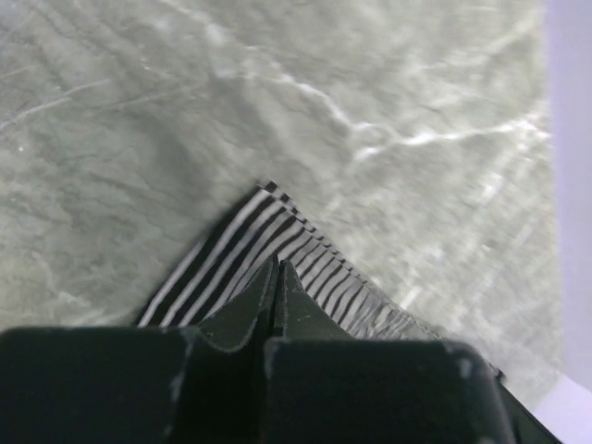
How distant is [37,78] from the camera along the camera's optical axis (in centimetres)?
11.6

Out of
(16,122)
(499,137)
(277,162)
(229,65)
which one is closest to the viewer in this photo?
(16,122)

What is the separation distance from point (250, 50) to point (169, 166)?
58 millimetres

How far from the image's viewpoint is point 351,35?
16.8 centimetres

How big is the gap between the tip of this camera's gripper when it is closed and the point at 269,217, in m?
0.04

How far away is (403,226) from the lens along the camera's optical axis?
9.71 inches

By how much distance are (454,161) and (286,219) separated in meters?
0.13

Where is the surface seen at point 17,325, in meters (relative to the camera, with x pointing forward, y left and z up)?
(0.145, 0.112, -0.041)

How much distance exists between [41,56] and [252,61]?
2.92 inches

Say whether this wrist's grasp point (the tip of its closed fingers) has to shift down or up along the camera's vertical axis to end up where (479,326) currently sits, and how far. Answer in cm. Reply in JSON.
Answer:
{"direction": "down", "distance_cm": 9.3}

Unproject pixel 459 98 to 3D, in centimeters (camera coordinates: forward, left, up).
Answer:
(22.3, -10.2, 7.8)

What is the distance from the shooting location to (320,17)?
15.6 centimetres

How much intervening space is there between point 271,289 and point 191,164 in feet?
0.25

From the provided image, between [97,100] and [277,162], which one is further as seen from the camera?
[277,162]

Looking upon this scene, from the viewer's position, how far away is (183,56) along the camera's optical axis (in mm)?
136

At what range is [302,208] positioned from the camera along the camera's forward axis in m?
0.20

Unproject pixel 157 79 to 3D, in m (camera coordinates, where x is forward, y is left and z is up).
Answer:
(0.134, 0.051, 0.054)

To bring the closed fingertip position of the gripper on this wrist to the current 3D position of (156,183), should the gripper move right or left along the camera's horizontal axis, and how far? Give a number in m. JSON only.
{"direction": "left", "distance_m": 0.051}

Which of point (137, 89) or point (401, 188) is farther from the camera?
point (401, 188)

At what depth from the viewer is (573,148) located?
0.29m

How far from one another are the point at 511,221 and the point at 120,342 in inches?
14.22

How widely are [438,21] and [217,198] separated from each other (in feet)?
0.49

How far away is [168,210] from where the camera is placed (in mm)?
157

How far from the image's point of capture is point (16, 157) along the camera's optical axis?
0.401 feet

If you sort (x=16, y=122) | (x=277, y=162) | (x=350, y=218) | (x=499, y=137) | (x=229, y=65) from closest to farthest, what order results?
1. (x=16, y=122)
2. (x=229, y=65)
3. (x=277, y=162)
4. (x=350, y=218)
5. (x=499, y=137)

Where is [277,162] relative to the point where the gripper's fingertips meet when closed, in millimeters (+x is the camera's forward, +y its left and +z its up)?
(26, 3, 48)

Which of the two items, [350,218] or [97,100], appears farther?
[350,218]
